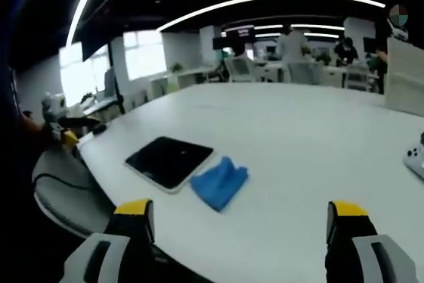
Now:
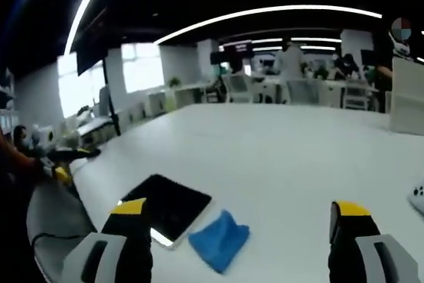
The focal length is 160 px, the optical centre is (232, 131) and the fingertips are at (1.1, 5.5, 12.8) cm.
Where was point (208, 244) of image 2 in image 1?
[207, 185]
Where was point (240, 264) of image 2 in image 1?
[237, 202]
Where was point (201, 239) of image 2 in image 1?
[201, 181]
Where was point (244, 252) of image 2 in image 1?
[242, 192]
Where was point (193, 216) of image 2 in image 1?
[195, 165]
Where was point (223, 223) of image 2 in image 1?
[223, 166]
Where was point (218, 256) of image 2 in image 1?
[216, 195]
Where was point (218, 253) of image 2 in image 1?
[217, 193]
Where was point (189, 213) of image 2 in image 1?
[191, 164]
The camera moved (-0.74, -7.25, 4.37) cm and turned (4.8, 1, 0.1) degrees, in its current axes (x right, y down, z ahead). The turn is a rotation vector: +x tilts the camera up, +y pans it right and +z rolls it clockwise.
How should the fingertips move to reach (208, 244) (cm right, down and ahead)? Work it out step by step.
Same point in image 1: (207, 185)
Lens distortion: too large to triangulate
Estimated depth ≈ 22.2 cm
Right of the camera ≈ -4.2 cm
Down from the camera ≈ 19.2 cm
From the fingertips = (right, down, depth) - fingertips = (-4.2, 19.2, 22.2) - (1.1, 5.5, 12.8) = (-5.3, 13.7, 9.4) cm
Is that point where the fingertips would close? no
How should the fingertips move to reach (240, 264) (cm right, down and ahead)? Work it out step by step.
Same point in image 1: (237, 202)
Lens distortion: too large to triangulate
Estimated depth ≈ 19.0 cm
Right of the camera ≈ 1.3 cm
Down from the camera ≈ 21.2 cm
From the fingertips = (right, down, depth) - fingertips = (1.3, 21.2, 19.0) - (1.1, 5.5, 12.8) = (0.2, 15.7, 6.2) cm
Is that point where the fingertips would close? no
